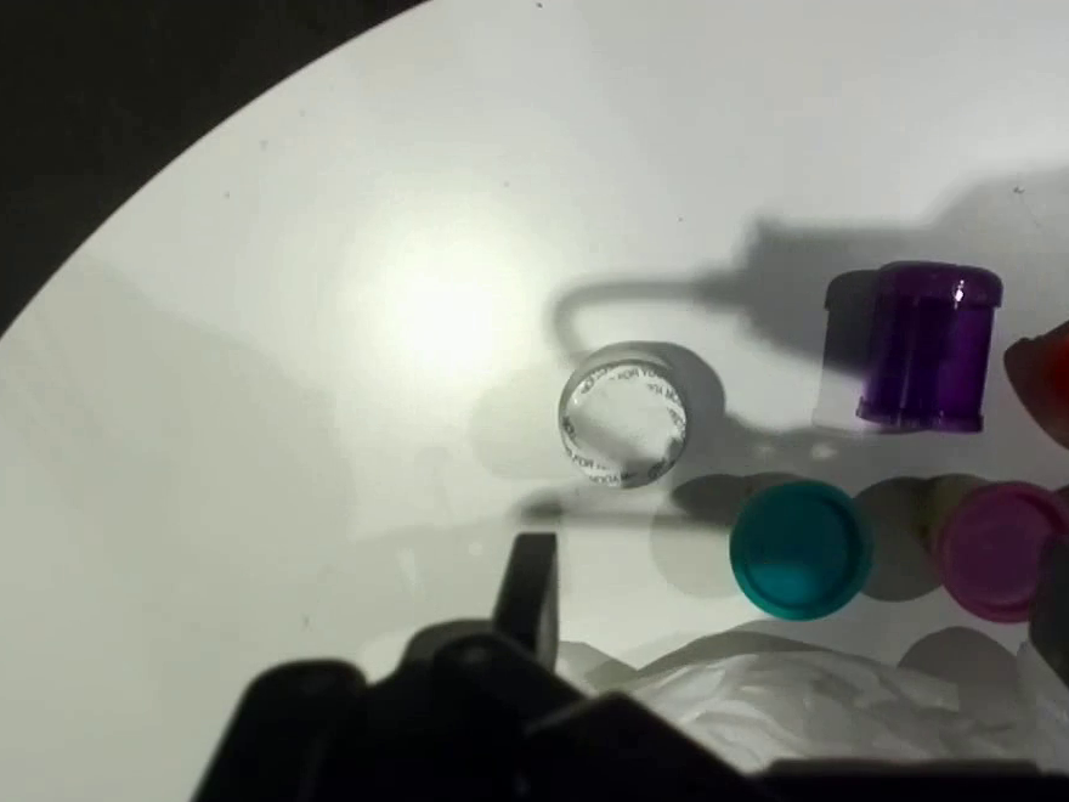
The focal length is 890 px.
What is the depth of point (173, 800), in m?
0.395
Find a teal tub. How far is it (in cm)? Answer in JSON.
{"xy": [801, 548], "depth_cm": 32.0}
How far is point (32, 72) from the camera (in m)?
1.004
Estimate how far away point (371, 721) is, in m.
0.108
